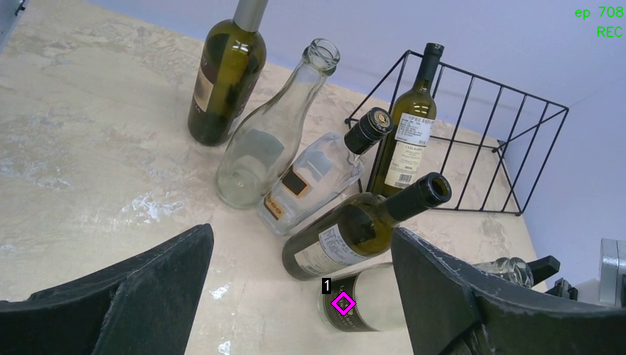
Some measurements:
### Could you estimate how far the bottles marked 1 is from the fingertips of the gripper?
Approximately 305 millimetres.

